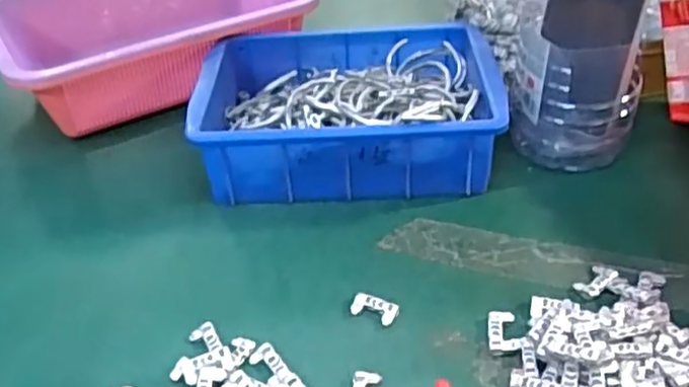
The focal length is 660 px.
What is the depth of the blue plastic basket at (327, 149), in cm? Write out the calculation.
Endpoints: (185, 120), (507, 108)
Real size ≈ 28.0 cm
Apparent size = √((507 - 185)² + (120 - 108)²) = 322 px
Depth = focal length × real size / apparent size = 660 × 28.0 / 322 = 57.4 cm
